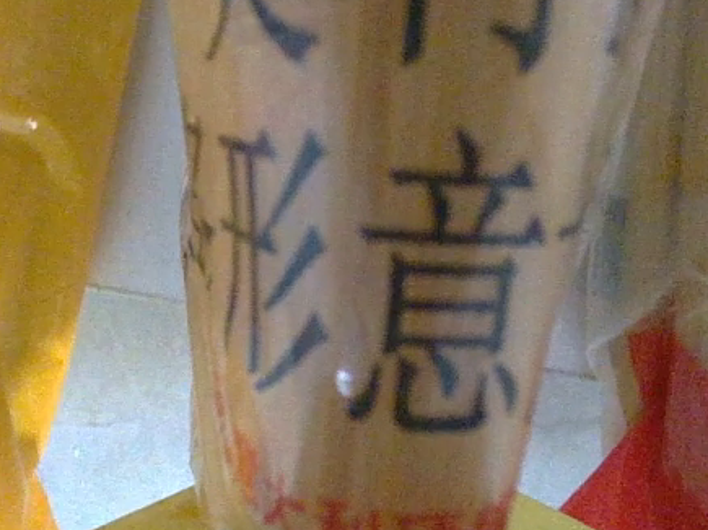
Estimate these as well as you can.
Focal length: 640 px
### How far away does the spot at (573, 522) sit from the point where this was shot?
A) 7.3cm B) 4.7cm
A

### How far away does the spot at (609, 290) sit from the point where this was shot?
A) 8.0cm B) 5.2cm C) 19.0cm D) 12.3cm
D

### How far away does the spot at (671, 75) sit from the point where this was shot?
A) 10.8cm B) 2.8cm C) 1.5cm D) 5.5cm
A

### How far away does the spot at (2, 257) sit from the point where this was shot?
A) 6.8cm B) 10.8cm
B

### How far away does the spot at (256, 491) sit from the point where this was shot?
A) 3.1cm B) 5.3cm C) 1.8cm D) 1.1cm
B

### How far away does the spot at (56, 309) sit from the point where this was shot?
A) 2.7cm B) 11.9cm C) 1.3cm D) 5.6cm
B

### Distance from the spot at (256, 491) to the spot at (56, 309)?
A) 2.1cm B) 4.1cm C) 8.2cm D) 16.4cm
C

